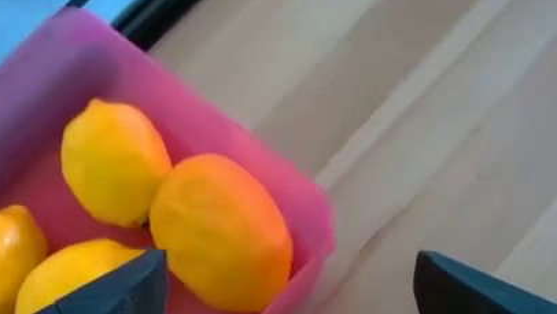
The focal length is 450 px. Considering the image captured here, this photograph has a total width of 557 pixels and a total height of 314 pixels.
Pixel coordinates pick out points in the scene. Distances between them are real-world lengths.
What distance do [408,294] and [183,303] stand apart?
10.9 centimetres

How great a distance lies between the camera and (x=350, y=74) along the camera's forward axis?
258 mm

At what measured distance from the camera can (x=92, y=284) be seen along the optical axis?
8.0 centimetres

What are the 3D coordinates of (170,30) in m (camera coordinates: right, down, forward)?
(-0.072, -0.083, 0.298)

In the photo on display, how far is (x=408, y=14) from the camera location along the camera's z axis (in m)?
0.269

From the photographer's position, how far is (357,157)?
9.29 inches

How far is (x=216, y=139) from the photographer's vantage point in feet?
0.678

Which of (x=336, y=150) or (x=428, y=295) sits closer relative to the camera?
(x=428, y=295)

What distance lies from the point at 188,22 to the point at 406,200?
181 millimetres

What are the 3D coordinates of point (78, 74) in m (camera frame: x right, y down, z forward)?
(-0.112, -0.046, 0.245)

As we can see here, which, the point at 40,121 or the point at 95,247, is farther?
the point at 40,121

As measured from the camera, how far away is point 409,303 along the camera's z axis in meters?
0.200

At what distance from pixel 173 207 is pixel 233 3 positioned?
0.551ft

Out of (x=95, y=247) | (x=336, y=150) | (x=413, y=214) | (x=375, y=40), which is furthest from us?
(x=375, y=40)

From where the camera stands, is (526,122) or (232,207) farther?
(526,122)

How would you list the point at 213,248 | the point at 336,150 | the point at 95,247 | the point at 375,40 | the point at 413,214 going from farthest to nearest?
the point at 375,40 → the point at 336,150 → the point at 413,214 → the point at 95,247 → the point at 213,248

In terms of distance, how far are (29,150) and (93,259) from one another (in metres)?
0.103

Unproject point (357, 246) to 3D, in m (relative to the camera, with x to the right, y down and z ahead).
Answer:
(0.038, 0.044, 0.216)

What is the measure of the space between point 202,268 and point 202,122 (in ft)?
0.227

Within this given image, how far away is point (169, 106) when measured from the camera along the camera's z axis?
8.97 inches

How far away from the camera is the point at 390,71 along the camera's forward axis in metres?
0.254

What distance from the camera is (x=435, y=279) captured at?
0.095 m

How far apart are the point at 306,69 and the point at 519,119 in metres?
0.114
